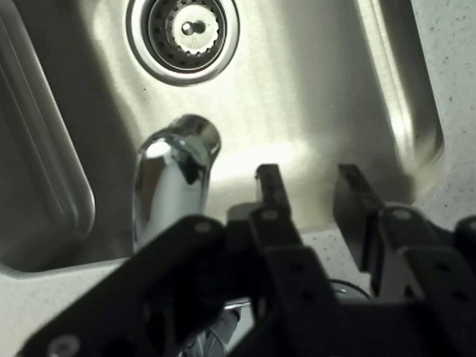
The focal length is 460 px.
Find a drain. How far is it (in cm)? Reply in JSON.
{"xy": [182, 14], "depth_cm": 47.3}
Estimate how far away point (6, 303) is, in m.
0.414
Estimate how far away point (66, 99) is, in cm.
50.4
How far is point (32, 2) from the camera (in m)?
0.482
